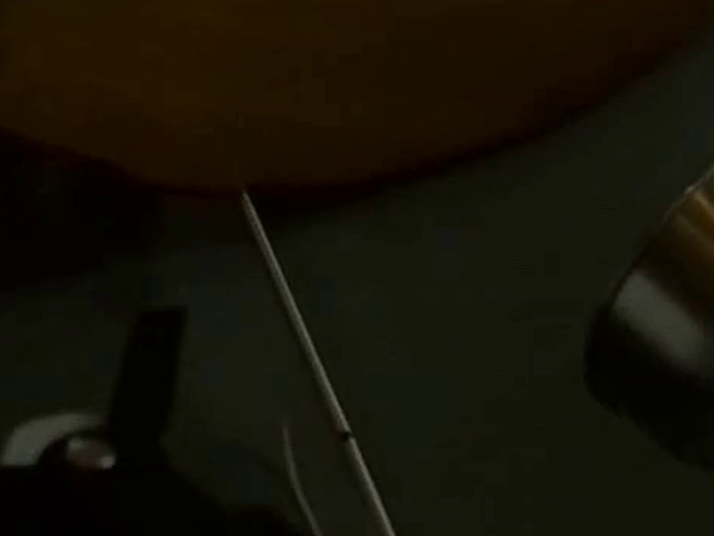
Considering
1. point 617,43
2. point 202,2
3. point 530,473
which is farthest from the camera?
point 617,43

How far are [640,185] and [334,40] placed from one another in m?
0.411

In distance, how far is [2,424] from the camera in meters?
1.243

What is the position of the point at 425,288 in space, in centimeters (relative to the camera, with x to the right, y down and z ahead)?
(7.4, 2.3, 127.0)

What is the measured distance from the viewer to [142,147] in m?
1.119

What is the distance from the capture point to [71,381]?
1.272m

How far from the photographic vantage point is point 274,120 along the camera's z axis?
116.5 centimetres

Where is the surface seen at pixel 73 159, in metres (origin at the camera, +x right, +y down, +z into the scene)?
(-0.284, -0.109, 1.105)

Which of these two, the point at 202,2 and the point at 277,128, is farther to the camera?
the point at 277,128

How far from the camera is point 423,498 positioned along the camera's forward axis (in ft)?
3.732

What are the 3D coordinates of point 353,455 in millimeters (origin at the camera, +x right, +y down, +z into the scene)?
(-5, 170, 1034)

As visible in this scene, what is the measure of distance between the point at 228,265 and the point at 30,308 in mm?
245

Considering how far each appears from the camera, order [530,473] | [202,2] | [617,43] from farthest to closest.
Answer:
[617,43]
[530,473]
[202,2]

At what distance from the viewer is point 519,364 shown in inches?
47.56

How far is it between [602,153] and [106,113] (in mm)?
586

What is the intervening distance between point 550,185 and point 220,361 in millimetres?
427

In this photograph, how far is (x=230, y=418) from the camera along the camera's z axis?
1228 millimetres

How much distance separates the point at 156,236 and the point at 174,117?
0.944 feet

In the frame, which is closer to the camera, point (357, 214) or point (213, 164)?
point (213, 164)

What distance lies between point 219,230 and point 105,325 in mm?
179

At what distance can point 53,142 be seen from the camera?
1071mm

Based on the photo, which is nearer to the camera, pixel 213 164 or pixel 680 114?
pixel 213 164

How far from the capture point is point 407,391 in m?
1.207
